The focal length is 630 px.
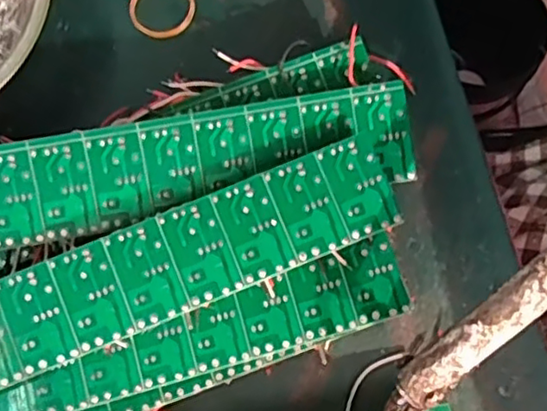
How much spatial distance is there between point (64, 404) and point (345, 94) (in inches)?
6.12

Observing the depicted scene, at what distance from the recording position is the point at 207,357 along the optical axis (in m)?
0.232

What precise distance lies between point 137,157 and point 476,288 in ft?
0.486

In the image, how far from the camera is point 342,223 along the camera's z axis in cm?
22.6

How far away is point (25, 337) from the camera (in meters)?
0.218

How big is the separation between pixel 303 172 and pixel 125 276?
7.3 centimetres

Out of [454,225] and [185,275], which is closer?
[185,275]

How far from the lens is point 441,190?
0.886 ft

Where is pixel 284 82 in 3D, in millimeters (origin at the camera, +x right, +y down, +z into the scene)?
(5, -50, 254)

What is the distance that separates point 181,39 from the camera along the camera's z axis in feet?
0.976

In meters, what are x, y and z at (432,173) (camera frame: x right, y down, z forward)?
(0.069, -0.014, 0.272)

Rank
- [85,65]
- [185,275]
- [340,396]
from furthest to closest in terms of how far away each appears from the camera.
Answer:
[85,65] → [340,396] → [185,275]

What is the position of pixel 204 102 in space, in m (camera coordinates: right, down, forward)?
(-0.028, -0.042, 0.253)

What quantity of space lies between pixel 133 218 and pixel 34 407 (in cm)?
7.7

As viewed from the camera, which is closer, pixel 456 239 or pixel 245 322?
pixel 245 322

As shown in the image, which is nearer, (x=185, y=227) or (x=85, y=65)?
(x=185, y=227)

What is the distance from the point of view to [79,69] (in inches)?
11.71

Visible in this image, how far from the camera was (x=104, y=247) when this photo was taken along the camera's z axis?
221mm

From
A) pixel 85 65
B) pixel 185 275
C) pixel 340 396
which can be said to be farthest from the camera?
pixel 85 65

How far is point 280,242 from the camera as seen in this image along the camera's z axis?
225mm

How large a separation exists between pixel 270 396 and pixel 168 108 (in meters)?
0.123

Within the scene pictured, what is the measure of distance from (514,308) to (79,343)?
14.3cm

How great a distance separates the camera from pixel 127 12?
0.995 feet
